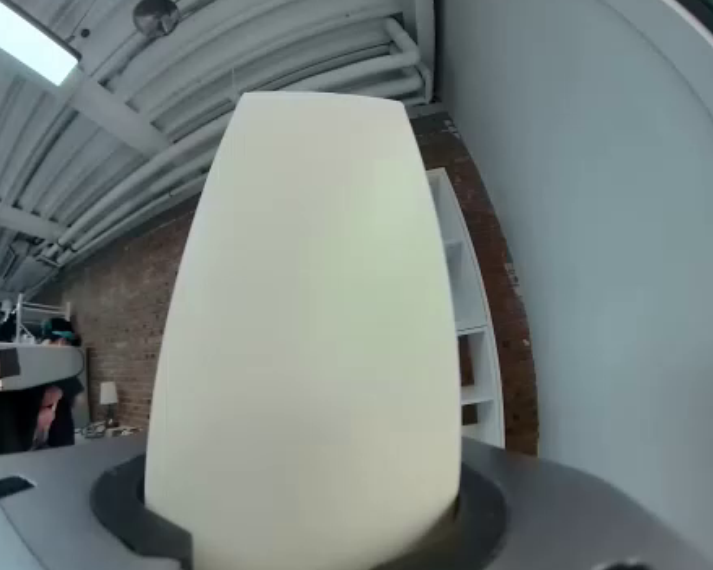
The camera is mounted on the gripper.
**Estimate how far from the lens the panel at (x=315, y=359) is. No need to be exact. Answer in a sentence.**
The panel at (x=315, y=359) lies at roughly 0.06 metres from the camera.

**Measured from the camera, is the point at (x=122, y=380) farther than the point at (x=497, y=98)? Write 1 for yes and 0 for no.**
1

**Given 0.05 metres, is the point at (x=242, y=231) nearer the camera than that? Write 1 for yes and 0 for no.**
0

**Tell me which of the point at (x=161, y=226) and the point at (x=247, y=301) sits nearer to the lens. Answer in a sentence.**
Of the point at (x=161, y=226) and the point at (x=247, y=301), the one in front from the camera's view is the point at (x=247, y=301).

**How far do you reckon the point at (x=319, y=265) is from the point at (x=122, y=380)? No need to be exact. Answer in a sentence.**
The 3D distance between the point at (x=319, y=265) and the point at (x=122, y=380) comes to 2.41 metres.

